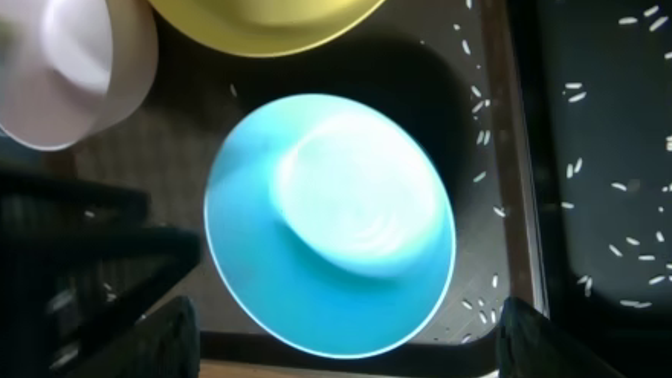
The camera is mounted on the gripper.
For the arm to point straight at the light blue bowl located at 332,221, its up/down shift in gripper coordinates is 0.067 metres down.
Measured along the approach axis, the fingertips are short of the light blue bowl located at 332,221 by 0.152 metres.
